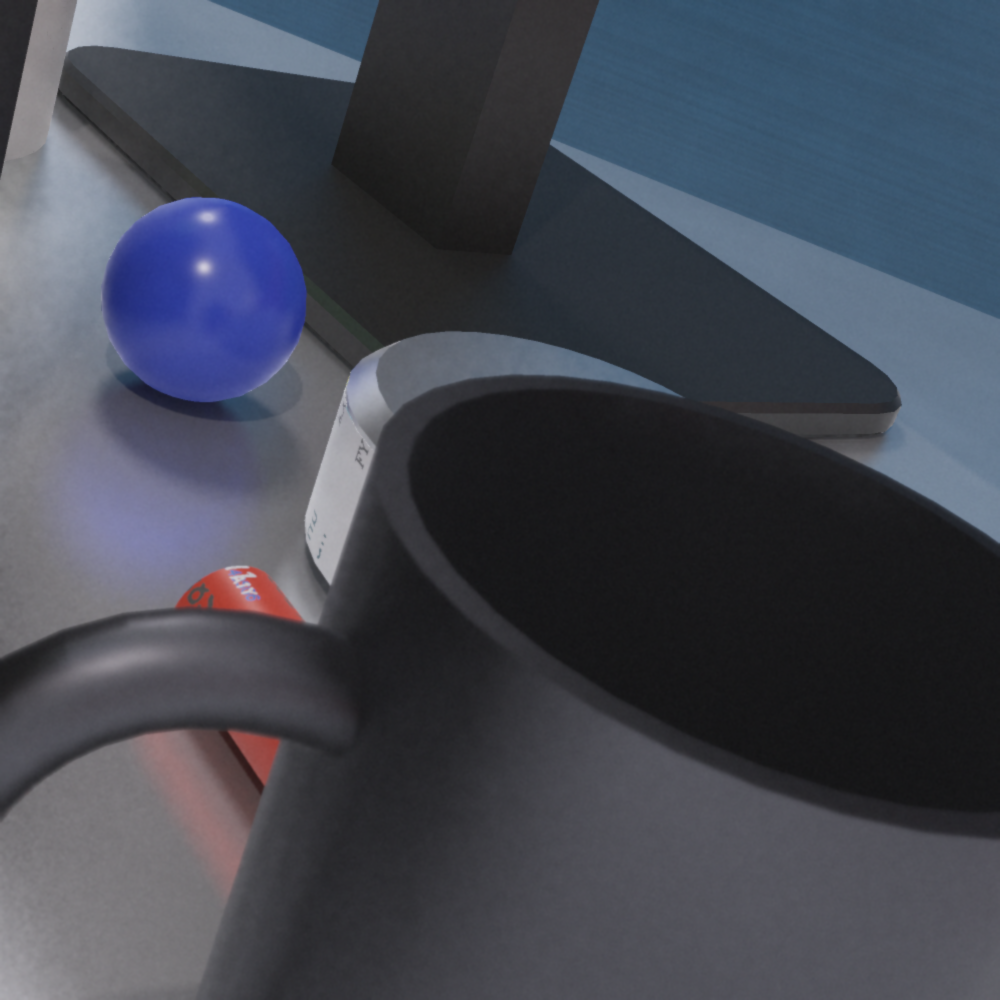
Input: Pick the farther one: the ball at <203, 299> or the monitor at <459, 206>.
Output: Probably the monitor.
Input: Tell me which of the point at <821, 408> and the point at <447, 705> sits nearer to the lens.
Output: the point at <447, 705>
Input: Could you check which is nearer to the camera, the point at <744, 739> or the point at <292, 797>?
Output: The point at <292, 797>, I think.
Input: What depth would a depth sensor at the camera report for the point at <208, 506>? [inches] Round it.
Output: It's about 13 in away.
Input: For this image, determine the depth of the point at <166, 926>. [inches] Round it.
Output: It's about 9 in away.
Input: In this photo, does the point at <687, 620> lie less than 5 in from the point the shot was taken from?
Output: No.
